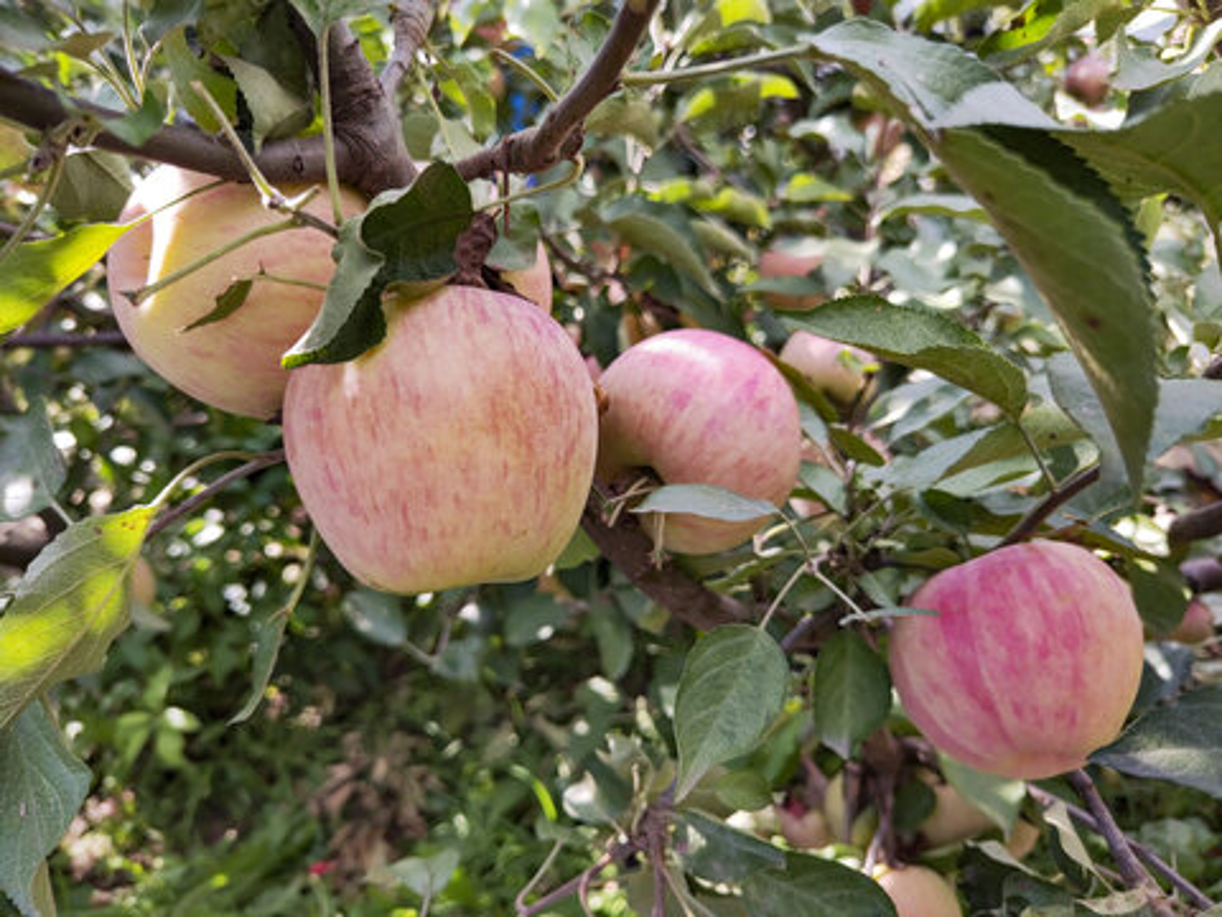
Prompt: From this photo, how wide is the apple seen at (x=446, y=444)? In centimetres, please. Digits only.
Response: 7.9

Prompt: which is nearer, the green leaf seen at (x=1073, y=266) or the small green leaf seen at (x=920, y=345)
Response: green leaf

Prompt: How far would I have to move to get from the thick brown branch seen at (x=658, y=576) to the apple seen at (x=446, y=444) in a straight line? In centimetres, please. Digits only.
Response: 15.7

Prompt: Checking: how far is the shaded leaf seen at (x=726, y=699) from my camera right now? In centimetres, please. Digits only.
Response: 38.3

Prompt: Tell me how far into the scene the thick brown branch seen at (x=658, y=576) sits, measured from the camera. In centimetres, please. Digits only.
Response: 47.4

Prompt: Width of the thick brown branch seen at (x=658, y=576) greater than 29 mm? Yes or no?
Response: No

